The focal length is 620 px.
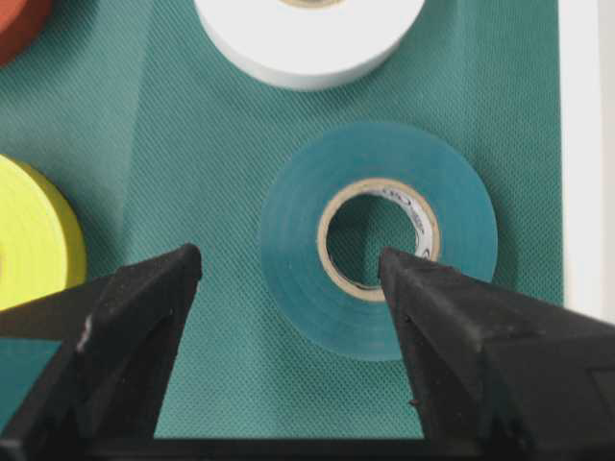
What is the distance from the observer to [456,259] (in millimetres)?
187

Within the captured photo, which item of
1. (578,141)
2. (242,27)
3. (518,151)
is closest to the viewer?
(578,141)

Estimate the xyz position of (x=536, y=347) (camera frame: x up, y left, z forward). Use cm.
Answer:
(-1.5, -3.2, 8.6)

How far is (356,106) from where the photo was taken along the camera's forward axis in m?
0.207

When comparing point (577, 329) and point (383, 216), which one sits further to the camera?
point (383, 216)

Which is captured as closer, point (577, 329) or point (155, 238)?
point (577, 329)

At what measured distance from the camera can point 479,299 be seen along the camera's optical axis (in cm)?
10.8

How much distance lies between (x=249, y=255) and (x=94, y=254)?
0.049 metres

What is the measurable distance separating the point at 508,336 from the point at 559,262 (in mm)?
128

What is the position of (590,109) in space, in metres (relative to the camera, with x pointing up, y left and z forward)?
(0.034, -0.076, 0.166)

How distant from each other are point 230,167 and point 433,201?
0.066 meters

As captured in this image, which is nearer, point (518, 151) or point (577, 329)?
point (577, 329)

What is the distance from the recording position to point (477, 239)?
0.617 ft

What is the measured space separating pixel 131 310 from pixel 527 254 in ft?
0.473

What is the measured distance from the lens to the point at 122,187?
200 mm

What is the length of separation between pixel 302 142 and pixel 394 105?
3.3 centimetres

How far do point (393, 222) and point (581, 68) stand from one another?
0.234 feet

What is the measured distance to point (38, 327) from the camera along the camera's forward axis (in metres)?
0.093

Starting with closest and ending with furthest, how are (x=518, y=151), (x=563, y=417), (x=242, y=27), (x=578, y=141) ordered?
1. (x=563, y=417)
2. (x=578, y=141)
3. (x=242, y=27)
4. (x=518, y=151)

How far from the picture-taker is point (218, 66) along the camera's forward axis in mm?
205

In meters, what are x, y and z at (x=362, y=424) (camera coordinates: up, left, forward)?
(-0.059, -0.019, 0.200)

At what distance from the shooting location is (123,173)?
0.658ft

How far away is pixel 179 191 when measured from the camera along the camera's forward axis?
20.1 cm
